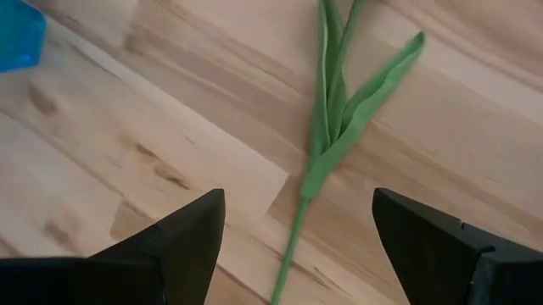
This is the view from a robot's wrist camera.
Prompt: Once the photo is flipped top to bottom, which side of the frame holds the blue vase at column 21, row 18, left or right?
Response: Left

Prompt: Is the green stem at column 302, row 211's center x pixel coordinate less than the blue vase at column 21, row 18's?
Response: No

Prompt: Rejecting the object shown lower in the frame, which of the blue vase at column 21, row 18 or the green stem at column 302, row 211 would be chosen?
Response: The blue vase

